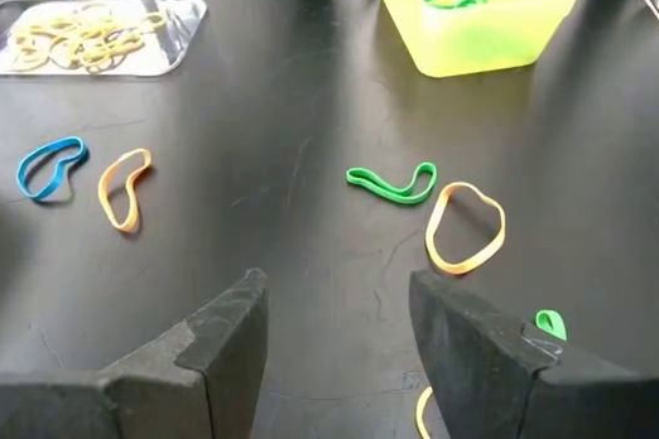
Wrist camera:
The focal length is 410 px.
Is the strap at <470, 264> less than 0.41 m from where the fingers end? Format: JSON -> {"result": true}
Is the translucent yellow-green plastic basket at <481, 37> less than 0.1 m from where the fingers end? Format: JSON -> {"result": false}
